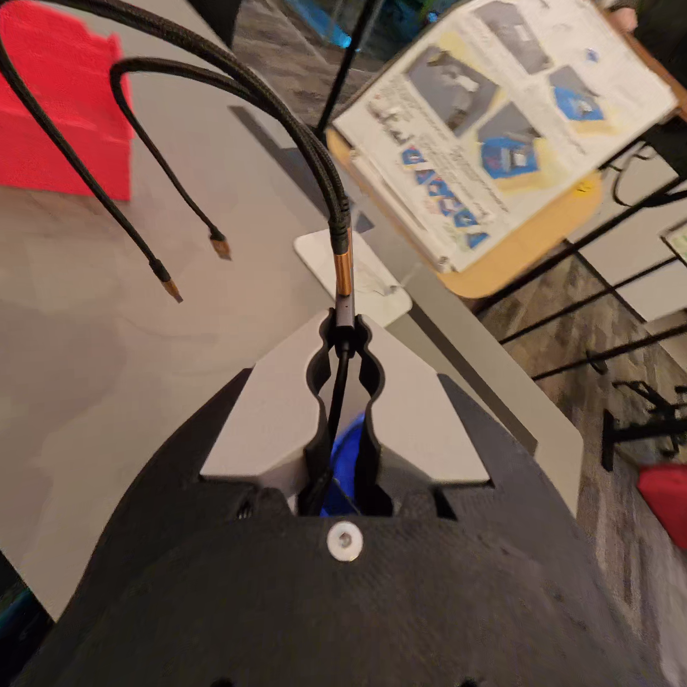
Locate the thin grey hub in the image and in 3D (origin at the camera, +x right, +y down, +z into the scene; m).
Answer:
(344,310), at (0.000, -0.014, 0.125)

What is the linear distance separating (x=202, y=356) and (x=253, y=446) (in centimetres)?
32.8

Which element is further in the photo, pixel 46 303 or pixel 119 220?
pixel 46 303

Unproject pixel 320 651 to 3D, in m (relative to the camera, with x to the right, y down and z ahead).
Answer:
(-0.003, 0.041, 0.039)

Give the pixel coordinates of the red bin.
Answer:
[63, 111]

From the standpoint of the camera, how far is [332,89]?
165.0 cm

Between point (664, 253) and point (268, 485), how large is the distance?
192.51 inches

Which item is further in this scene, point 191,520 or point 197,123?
point 197,123

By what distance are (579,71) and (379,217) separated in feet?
1.27

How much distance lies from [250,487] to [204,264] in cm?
42.5

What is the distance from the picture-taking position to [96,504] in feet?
0.85

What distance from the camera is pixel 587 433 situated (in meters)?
1.98

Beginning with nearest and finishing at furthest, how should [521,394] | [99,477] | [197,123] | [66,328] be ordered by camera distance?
[99,477], [66,328], [197,123], [521,394]

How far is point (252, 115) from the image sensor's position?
0.64 m

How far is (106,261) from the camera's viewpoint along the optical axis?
0.36m

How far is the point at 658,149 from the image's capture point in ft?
3.71

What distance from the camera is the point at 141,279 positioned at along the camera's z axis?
1.204 ft

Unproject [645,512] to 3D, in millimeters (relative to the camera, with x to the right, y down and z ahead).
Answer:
(1956, 1097, 1866)

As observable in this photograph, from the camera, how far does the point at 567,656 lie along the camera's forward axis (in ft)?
0.13
